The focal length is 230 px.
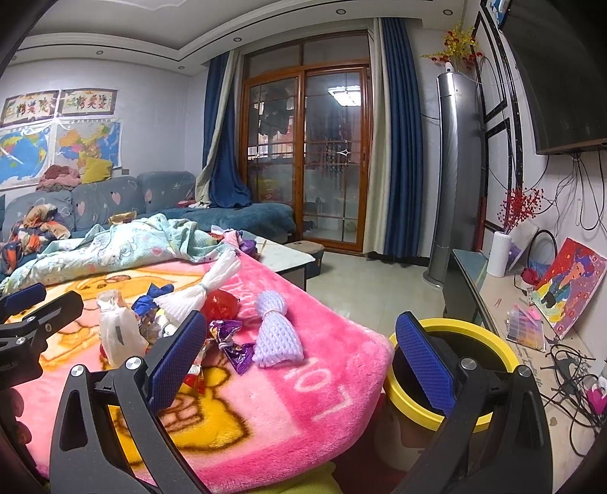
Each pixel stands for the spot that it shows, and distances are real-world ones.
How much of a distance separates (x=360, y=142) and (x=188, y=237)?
224.6 cm

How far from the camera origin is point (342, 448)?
17.3 cm

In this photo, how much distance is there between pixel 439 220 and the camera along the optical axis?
1.648 metres

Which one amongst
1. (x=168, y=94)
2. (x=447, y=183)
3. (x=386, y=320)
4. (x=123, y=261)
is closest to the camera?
(x=123, y=261)

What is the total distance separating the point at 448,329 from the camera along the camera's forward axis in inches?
15.54

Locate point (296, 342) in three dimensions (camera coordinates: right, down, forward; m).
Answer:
(-0.006, 0.113, 0.269)

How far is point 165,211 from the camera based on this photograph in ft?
7.709

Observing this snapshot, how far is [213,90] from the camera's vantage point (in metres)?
2.442

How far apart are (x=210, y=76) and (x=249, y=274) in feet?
10.990

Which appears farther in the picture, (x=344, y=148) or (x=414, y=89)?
(x=344, y=148)

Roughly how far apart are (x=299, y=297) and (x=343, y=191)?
2.274 meters

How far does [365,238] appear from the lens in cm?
222.0

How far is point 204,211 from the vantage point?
2.171 metres

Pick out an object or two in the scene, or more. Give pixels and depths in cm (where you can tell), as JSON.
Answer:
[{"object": "tower air conditioner", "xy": [451, 171], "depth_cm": 146.6}, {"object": "yellow-rimmed bin", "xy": [489, 350], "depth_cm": 31.7}, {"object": "lilac foam net", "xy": [275, 331]}, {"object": "low TV cabinet", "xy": [504, 304]}]

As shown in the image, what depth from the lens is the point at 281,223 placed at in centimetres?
242.2

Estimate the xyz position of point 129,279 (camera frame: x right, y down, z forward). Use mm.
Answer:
(-423, 74, 453)

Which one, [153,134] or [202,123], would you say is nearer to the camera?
[153,134]

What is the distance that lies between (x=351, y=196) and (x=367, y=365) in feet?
7.872
